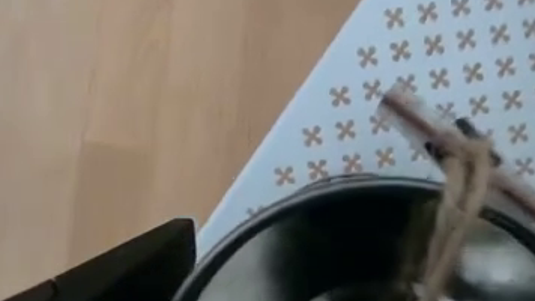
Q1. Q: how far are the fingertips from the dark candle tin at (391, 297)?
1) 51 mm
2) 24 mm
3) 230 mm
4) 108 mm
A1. 2

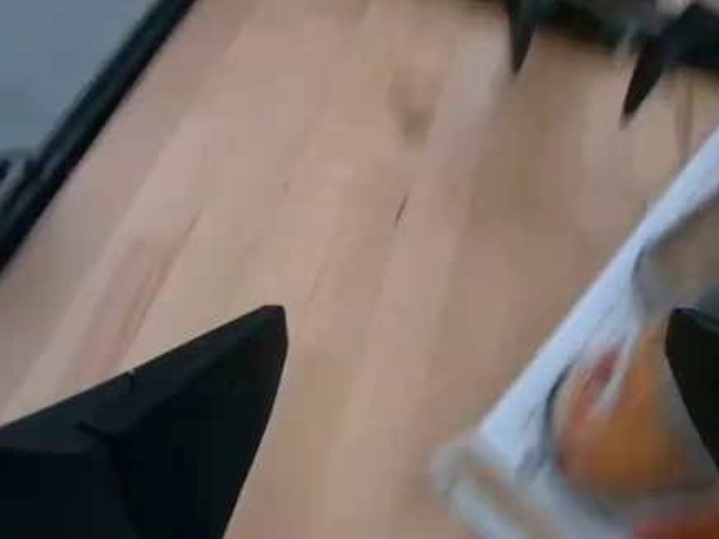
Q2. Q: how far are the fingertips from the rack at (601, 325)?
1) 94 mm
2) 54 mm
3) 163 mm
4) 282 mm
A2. 3

